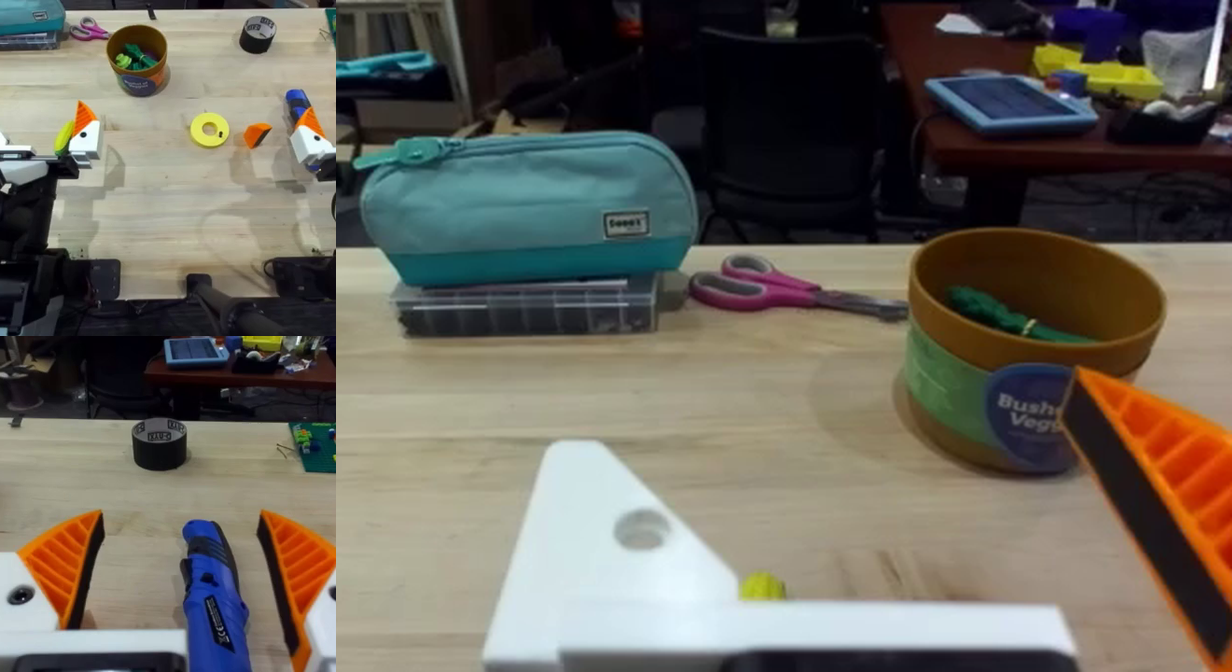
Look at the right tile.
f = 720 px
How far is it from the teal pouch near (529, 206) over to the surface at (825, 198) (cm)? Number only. 147.0
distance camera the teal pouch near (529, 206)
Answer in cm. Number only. 51.2
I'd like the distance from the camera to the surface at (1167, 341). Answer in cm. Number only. 56.0
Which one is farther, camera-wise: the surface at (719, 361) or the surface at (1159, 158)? surface at (1159, 158)
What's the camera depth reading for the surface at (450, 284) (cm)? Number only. 53.3
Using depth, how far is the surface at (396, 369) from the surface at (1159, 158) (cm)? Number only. 127.3
